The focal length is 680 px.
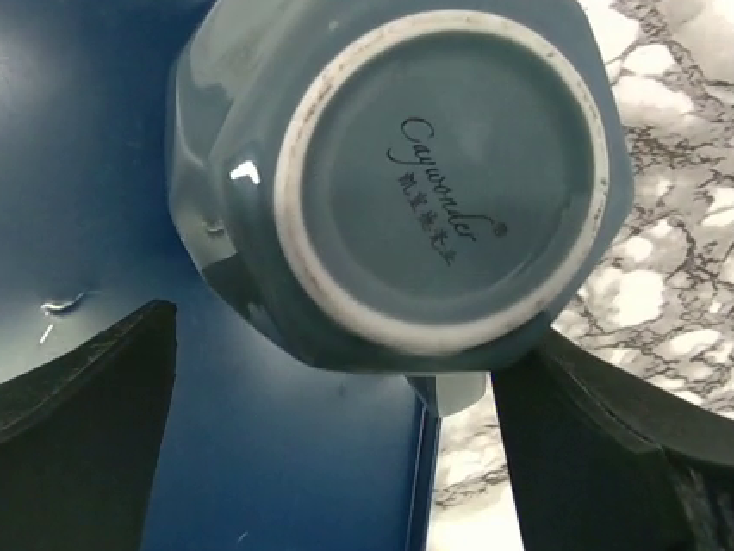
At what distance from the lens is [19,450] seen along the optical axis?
0.080m

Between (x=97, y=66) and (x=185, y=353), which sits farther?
(x=185, y=353)

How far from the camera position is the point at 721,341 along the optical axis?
0.837 ft

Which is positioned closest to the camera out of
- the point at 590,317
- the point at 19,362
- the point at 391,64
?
the point at 391,64

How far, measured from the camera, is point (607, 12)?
0.205m

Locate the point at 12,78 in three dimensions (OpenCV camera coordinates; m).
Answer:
(-0.093, -0.052, 0.173)

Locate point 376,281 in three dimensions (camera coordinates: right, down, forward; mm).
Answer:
(1, 1, 92)

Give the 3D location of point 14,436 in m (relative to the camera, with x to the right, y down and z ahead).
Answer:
(-0.041, 0.019, 0.079)

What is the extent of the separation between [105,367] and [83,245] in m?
0.096

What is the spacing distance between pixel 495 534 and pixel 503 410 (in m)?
0.145

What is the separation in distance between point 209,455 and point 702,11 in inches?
8.40

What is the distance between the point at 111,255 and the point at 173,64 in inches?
2.25

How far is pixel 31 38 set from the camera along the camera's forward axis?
0.560 feet

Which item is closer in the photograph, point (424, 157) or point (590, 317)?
point (424, 157)

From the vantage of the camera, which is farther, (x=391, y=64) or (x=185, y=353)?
(x=185, y=353)

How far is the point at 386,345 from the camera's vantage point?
0.307 feet

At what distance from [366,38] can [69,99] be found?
0.127m

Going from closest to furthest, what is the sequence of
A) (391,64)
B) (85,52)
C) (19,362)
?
1. (391,64)
2. (85,52)
3. (19,362)

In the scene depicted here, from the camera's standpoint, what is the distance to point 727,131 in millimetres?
229

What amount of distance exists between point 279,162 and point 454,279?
3.0 centimetres

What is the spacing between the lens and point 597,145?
0.095m

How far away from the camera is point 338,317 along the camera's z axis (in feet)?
0.295

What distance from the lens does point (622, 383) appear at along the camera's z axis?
0.096 metres
